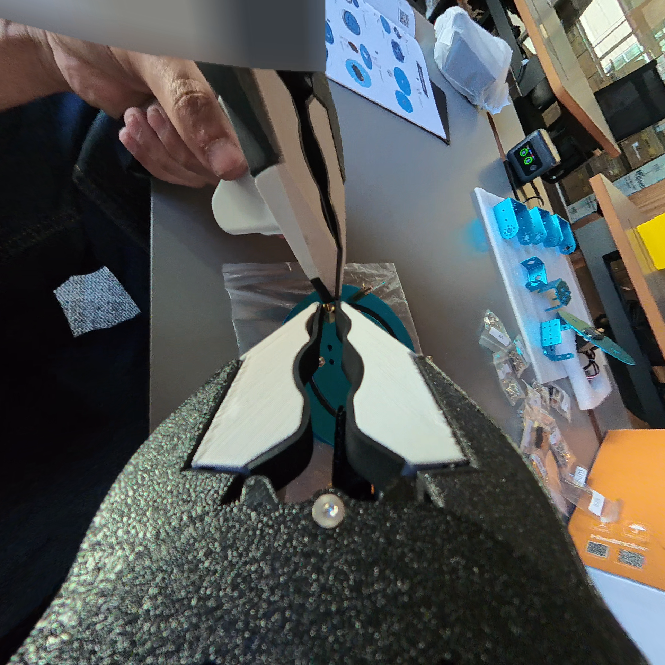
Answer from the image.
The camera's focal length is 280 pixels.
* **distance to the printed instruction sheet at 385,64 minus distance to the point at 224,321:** 21 cm
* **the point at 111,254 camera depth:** 27 cm
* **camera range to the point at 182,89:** 11 cm
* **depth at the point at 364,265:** 27 cm
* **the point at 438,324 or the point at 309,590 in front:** The point at 309,590
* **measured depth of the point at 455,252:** 36 cm
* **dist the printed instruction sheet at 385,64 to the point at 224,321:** 45 cm
